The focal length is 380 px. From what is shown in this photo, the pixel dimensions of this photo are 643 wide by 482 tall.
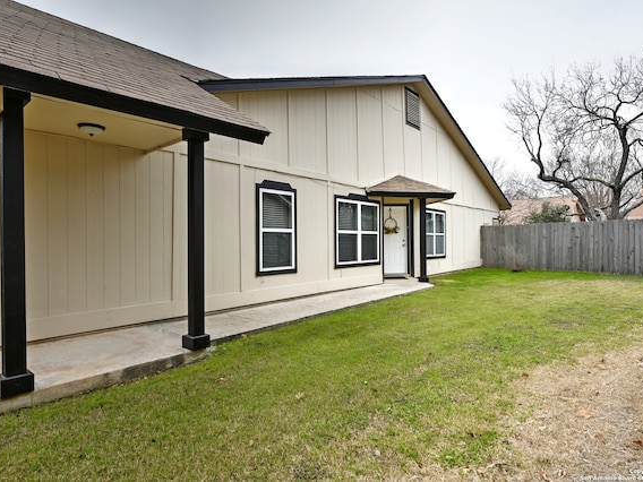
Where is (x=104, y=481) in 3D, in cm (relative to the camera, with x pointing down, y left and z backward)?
(131, 118, -206)

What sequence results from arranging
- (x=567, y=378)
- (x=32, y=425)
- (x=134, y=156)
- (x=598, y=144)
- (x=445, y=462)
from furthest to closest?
1. (x=598, y=144)
2. (x=134, y=156)
3. (x=567, y=378)
4. (x=32, y=425)
5. (x=445, y=462)

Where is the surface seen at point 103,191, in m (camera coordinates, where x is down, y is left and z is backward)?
(-0.65, 2.86, -4.98)

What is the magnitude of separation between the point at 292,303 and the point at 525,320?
3797 mm

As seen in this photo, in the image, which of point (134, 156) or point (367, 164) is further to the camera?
point (367, 164)

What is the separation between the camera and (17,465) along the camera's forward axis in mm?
2203

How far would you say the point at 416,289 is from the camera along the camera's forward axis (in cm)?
899

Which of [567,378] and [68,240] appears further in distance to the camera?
[68,240]

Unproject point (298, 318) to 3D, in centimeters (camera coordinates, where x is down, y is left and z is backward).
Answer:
(120, 36, -591)

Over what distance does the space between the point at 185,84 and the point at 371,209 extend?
565 cm

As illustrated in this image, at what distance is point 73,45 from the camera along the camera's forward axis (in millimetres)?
4290

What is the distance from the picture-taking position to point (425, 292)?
28.6 ft

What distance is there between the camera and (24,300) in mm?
3074

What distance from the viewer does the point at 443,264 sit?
1273 centimetres

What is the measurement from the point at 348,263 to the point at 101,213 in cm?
527

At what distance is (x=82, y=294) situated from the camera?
15.7ft

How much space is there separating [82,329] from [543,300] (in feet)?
25.4

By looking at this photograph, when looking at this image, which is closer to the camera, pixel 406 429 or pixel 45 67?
pixel 406 429

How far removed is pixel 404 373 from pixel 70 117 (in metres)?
4.26

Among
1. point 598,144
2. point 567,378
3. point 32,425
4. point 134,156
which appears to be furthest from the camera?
point 598,144

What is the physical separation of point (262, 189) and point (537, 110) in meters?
17.6

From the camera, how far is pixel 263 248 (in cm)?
686

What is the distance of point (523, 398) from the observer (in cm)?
302
